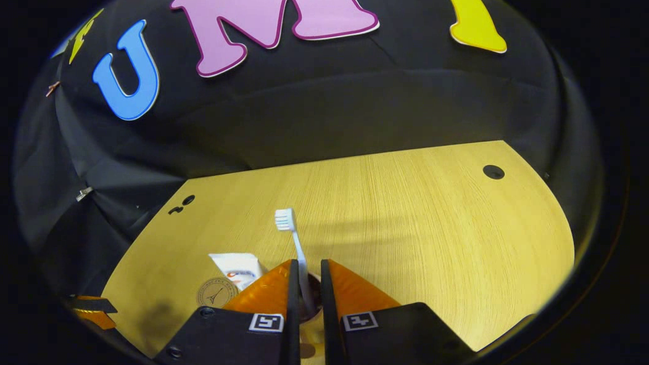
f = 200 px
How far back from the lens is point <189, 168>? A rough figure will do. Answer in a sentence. The distance between the lens and point <189, 168> is 55 cm.
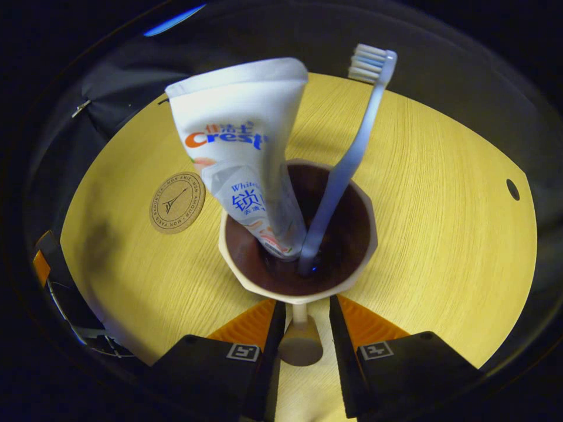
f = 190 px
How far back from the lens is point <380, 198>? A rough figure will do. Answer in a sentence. The distance between the lens and point <380, 198> is 18 cm.
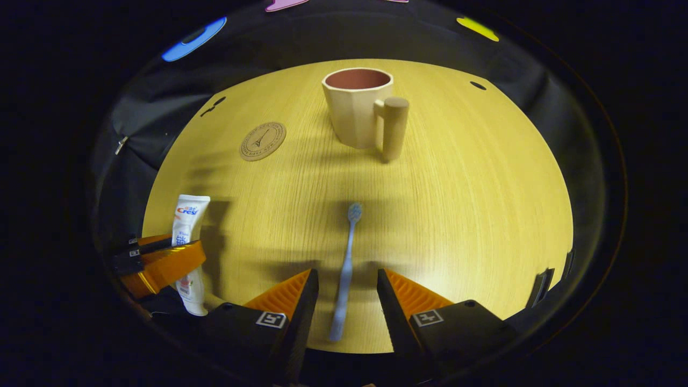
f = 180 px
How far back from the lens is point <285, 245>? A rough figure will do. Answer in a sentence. The distance between the lens and point <285, 245> is 18 cm.
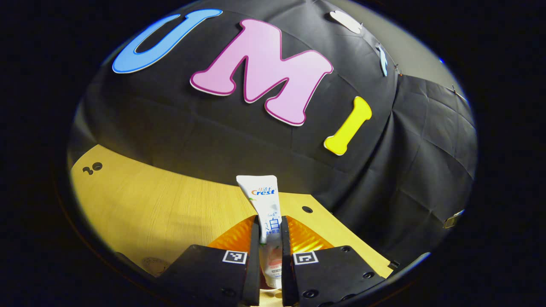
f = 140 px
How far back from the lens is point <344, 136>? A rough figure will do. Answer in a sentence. The distance between the lens and point <344, 136> is 53 cm.
